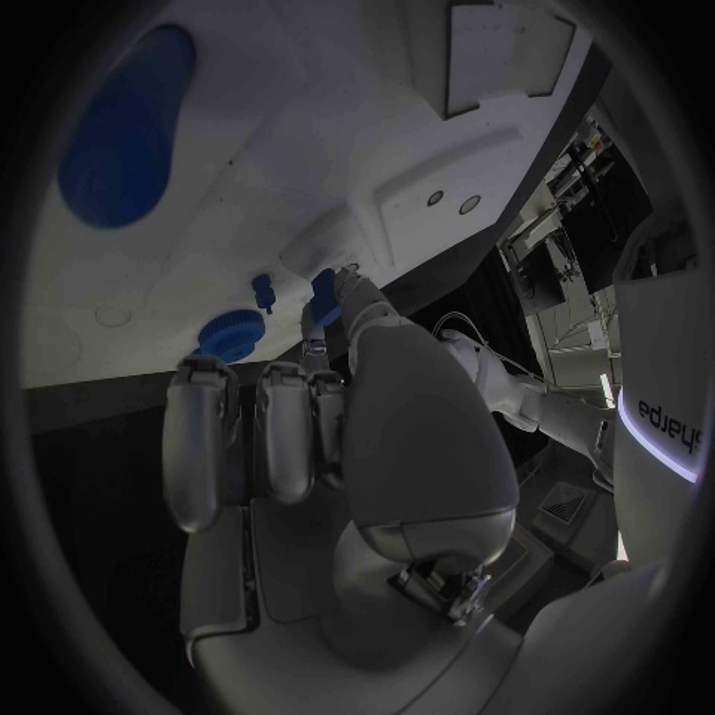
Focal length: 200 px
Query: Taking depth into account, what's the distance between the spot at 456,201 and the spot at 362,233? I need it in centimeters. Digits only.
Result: 8.2
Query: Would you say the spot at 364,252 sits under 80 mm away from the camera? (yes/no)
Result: No
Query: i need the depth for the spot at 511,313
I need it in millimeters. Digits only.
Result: 1126
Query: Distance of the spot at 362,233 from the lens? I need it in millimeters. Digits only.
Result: 129
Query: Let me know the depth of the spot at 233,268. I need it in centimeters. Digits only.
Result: 10.3
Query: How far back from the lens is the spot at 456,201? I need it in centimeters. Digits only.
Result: 13.0
